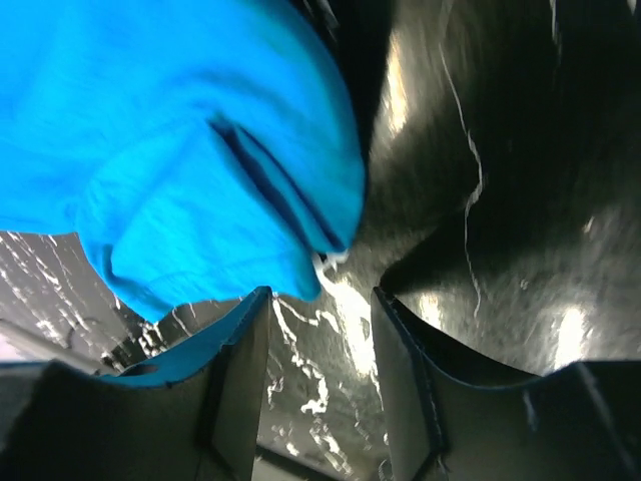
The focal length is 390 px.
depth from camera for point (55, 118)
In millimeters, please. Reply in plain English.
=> Seen from the camera, point (55, 118) lies at a depth of 176 mm.
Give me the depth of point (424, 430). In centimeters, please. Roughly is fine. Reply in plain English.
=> Point (424, 430) has a depth from the camera of 7 cm.
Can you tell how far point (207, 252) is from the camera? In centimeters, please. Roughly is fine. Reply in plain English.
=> Looking through the camera, point (207, 252) is about 18 cm away.
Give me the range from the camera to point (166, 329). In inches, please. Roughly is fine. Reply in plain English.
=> In camera coordinates, point (166, 329) has a depth of 11 in.
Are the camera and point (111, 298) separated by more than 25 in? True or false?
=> false
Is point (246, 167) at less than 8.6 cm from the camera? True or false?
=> false
